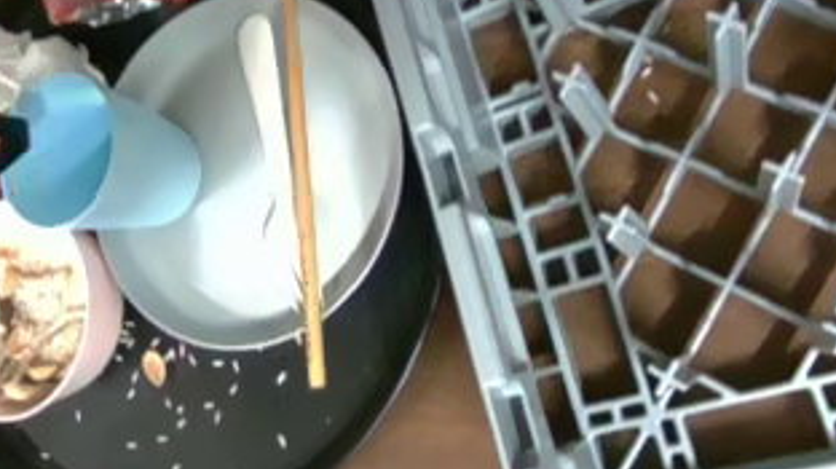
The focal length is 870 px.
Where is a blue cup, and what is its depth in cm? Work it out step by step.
Location: (105, 175)
Opposite edges: (97, 230), (106, 85)
Span in the image = sqrt((106 - 97)**2 + (230 - 85)**2) = 145 px
True span ~ 6.9 cm
Distance from the camera = focal length * true span / span in the image = 870 * 6.9 / 145 = 41.4 cm
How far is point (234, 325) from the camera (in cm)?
45.4
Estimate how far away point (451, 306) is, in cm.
40.9
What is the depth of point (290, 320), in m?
0.437
